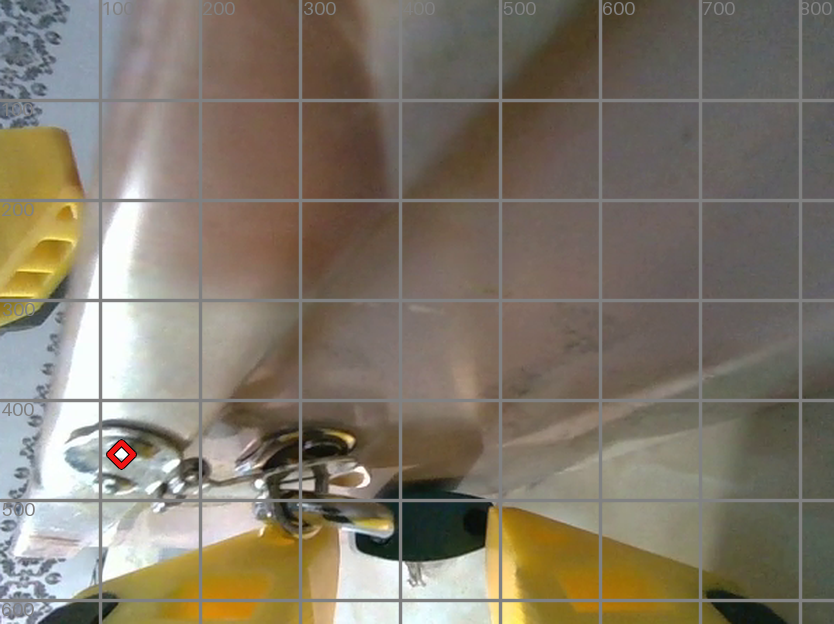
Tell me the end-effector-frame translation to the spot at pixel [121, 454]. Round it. Left 3 centimeters, up 3 centimeters, back 2 centimeters
